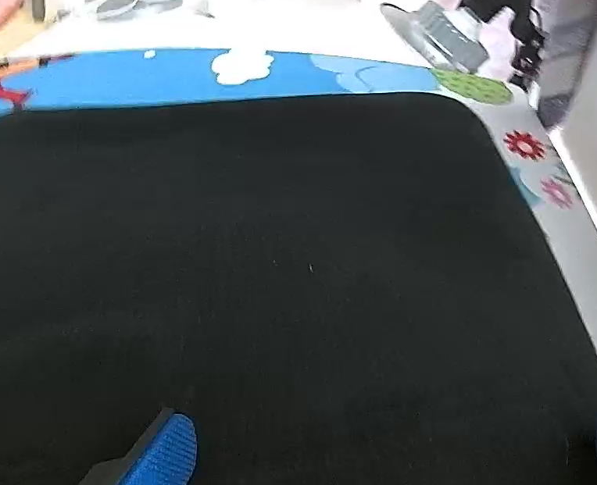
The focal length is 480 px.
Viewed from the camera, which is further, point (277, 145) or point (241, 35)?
point (241, 35)

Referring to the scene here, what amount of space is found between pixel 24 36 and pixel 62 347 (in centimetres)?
78.9

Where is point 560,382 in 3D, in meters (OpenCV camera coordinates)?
(0.071, 0.039, 0.115)

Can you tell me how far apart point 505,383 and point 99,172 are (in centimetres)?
17.7

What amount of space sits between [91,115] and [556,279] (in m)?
0.23

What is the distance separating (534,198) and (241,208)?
0.22 m

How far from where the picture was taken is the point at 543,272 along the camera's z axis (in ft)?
0.49

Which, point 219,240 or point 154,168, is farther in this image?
point 154,168

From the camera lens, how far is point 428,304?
0.14 metres

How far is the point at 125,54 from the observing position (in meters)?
0.46

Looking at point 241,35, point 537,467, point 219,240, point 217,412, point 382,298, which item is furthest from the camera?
point 241,35

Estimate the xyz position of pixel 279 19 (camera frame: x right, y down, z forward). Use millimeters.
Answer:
(-39, -319, 647)

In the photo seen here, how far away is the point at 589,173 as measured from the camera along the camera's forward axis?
1.031ft

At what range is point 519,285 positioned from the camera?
0.473 ft

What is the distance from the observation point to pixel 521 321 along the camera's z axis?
0.436ft

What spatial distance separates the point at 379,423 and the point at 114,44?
63.8 centimetres

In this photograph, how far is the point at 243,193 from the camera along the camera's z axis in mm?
182

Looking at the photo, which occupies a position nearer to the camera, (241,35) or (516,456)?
(516,456)

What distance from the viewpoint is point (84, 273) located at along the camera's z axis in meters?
0.15

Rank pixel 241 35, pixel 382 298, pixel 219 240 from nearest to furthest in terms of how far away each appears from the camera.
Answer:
1. pixel 382 298
2. pixel 219 240
3. pixel 241 35

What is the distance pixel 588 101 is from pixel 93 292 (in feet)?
1.19

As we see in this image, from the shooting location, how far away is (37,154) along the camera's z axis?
20.8 centimetres

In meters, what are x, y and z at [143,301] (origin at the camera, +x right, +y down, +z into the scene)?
(-0.049, 0.017, 0.144)
